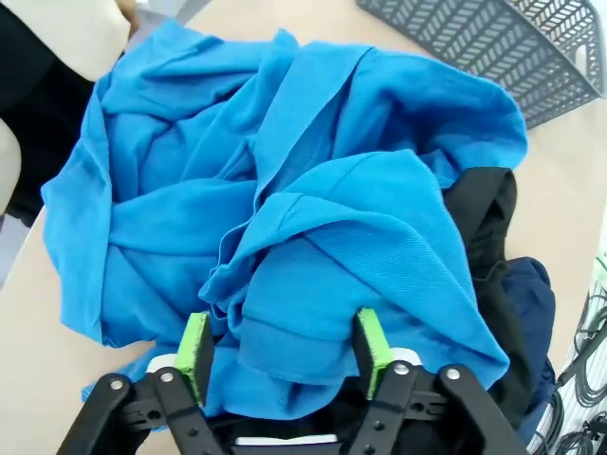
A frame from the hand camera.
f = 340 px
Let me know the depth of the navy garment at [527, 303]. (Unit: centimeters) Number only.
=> 24.0
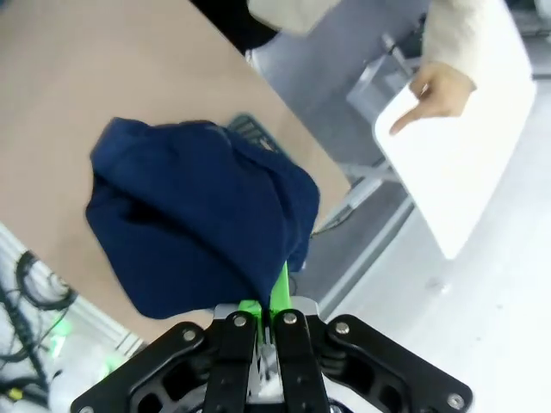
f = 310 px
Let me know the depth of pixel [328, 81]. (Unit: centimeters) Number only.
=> 165.3
